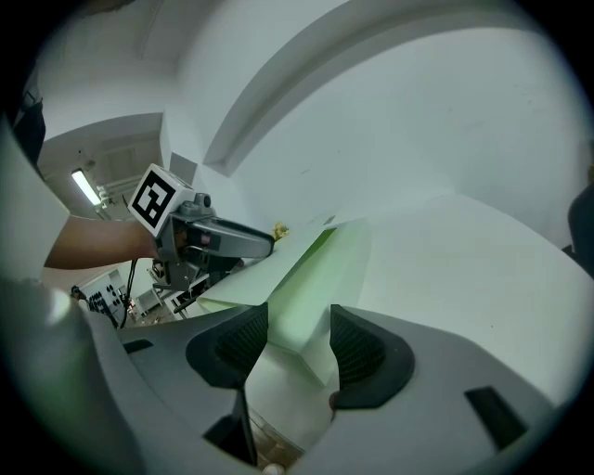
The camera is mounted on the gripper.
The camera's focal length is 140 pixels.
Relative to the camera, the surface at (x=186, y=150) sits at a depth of 28.2 inches.
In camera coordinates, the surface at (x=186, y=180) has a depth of 36.0 inches.
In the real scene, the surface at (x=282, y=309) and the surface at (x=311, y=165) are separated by 23.7 inches, point to point.
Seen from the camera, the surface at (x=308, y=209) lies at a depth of 26.6 inches.
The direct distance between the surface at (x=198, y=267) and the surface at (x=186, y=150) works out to 41.0 inches.
